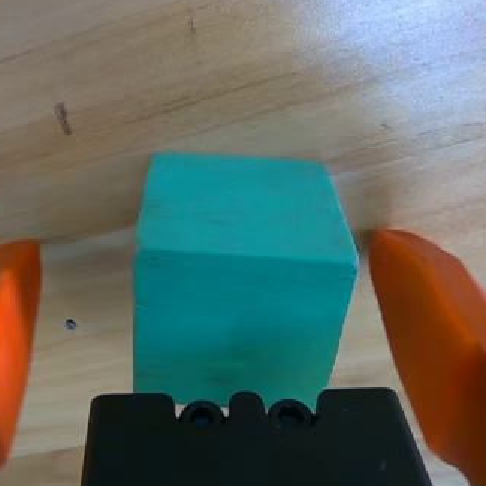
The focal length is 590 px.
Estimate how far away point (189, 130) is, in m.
0.136
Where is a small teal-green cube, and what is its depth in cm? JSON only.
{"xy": [247, 256], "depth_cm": 10.3}
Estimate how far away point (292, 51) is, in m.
0.125
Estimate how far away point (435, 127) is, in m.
0.132
